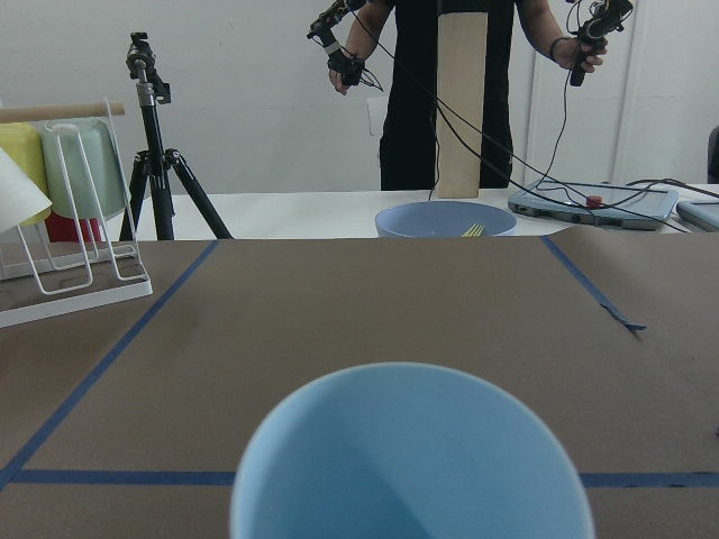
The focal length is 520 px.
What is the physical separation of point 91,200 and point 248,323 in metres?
0.20

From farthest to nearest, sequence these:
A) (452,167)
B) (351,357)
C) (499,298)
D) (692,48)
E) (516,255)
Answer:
1. (692,48)
2. (452,167)
3. (516,255)
4. (499,298)
5. (351,357)

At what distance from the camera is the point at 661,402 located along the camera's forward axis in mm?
327

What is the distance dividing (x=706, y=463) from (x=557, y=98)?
239.4 cm

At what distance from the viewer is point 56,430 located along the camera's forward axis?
0.32m

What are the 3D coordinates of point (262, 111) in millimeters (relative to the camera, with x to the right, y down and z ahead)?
(-454, -747, 2424)

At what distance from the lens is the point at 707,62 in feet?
7.60

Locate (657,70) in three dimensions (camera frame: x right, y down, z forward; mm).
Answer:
(1332, -907, 2330)

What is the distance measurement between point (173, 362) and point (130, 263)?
230 mm

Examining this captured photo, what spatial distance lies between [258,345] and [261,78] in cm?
220.3

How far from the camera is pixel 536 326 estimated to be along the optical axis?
425 mm

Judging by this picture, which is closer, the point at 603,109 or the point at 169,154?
the point at 169,154

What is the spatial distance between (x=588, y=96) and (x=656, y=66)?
0.31 m

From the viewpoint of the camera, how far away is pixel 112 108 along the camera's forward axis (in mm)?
483

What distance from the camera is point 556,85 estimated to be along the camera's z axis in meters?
2.36

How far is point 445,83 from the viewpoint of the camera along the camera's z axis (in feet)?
3.73

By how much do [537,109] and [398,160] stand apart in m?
1.17

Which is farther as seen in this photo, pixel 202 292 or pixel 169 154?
pixel 169 154

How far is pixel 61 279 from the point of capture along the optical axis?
20.97 inches

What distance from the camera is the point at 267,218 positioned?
110.8cm

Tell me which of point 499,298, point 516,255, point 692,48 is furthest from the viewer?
point 692,48

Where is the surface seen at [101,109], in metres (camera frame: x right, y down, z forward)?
(-0.237, -0.150, 0.478)
